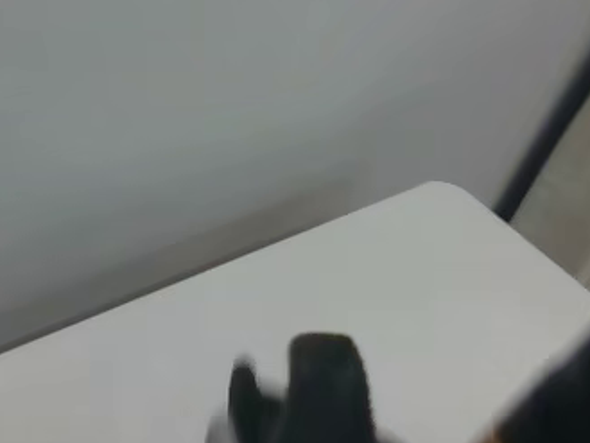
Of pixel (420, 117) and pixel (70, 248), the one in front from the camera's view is pixel (70, 248).
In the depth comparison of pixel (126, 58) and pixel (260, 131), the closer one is pixel (126, 58).
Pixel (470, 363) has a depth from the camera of 83 cm.
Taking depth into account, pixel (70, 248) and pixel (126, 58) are 17 cm apart.
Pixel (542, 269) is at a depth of 94 cm.
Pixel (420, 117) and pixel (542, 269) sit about 22 cm from each other.
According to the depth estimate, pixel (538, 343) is 87 cm from the camera.
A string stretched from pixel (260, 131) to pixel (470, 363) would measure 24 cm.
